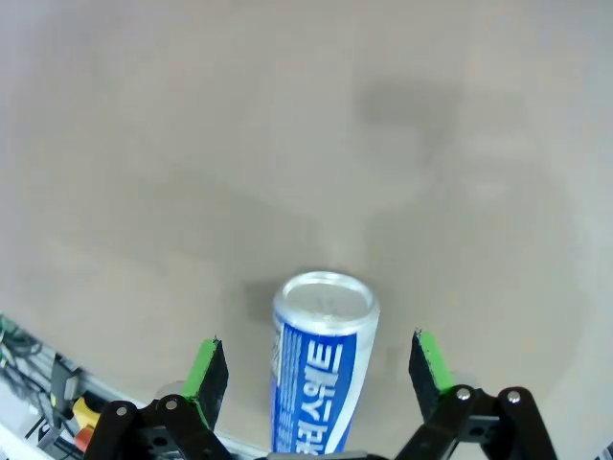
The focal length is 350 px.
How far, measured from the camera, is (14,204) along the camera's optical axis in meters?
0.20

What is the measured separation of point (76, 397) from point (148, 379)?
409 millimetres

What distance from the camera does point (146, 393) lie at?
24.4cm

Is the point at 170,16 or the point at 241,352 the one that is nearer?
the point at 170,16

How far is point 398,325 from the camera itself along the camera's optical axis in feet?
0.59

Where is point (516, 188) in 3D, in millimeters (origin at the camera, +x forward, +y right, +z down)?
(142, 96, -23)

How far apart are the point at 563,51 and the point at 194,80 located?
0.18 metres

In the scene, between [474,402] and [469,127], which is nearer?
[474,402]

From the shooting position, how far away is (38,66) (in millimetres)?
162

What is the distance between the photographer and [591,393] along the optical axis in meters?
0.17

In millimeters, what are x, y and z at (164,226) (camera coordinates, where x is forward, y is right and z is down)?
(184, -83, -6)

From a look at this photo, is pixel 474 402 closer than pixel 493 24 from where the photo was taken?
Yes

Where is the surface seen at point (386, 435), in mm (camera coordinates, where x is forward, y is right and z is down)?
(214, 52, 139)

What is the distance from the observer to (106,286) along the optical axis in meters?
0.21

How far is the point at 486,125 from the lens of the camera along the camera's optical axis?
5.35 inches

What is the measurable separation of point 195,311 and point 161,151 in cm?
9.6

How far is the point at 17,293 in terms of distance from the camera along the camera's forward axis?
240mm

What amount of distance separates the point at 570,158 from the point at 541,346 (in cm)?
10.9

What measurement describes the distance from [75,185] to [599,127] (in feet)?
0.98

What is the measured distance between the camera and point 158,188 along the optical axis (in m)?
0.18

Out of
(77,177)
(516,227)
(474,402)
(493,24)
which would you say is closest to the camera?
(474,402)

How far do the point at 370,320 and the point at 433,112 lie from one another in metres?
0.10

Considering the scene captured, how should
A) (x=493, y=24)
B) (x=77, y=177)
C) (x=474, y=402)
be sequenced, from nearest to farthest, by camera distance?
(x=474, y=402) < (x=493, y=24) < (x=77, y=177)
